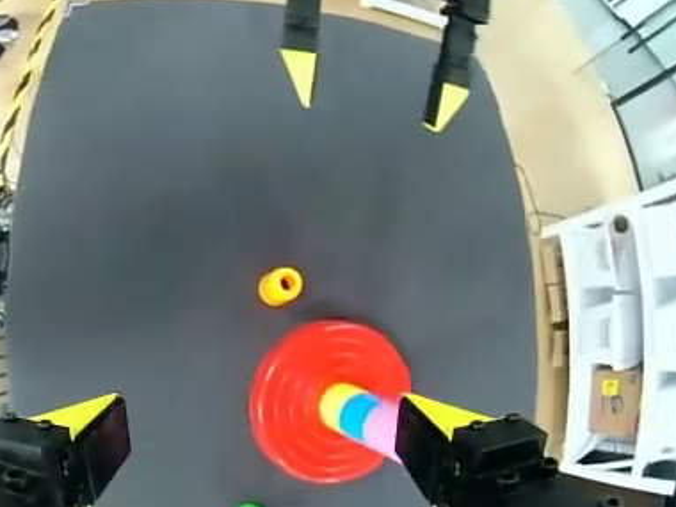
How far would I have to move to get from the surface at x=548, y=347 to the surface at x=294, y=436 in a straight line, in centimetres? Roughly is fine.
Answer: 156
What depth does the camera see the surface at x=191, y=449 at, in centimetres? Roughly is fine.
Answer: 31
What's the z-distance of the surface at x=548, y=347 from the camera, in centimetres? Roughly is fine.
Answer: 149
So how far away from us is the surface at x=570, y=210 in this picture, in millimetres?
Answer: 1737
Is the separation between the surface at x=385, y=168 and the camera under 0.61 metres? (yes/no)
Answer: Yes.
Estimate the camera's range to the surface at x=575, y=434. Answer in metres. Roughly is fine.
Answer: 1.30
